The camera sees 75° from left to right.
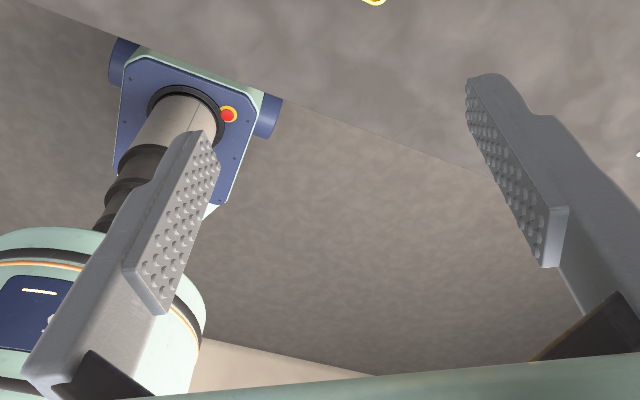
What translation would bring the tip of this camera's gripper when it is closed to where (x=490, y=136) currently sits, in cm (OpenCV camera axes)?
(3.8, 0.7, -2.7)

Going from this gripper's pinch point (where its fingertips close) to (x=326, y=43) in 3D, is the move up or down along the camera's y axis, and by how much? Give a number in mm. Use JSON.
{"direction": "up", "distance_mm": 121}

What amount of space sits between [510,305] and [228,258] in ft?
4.385

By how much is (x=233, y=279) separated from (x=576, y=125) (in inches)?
65.37

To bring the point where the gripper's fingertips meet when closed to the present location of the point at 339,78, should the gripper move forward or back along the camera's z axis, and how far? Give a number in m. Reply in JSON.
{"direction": "forward", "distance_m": 0.278}

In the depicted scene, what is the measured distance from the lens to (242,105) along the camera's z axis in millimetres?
1057

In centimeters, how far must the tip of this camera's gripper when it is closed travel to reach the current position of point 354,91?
30.1

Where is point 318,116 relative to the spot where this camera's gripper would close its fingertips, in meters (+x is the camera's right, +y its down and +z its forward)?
(-0.009, -0.244, 1.213)

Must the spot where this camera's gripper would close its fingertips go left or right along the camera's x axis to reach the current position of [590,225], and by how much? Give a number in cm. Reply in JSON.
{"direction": "right", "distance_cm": 4.0}

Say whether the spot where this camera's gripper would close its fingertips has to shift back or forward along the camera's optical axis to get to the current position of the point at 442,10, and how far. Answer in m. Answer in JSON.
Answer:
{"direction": "forward", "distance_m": 0.236}

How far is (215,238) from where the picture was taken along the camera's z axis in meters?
1.726

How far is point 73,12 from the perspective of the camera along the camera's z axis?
0.374m

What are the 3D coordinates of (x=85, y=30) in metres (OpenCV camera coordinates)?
(-0.655, -0.474, 1.177)

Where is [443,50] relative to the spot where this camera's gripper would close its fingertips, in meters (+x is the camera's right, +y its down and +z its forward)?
(0.111, -0.116, 0.259)

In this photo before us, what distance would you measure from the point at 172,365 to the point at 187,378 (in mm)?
57

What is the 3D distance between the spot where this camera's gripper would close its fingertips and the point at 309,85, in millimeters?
298

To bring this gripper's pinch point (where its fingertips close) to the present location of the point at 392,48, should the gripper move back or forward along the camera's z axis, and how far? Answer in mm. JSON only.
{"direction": "forward", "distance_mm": 258}

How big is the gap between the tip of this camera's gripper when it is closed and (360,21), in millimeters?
280

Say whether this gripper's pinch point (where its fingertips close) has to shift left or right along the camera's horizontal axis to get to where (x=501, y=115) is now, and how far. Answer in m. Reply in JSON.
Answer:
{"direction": "right", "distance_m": 0.040}

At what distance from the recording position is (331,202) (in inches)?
62.47
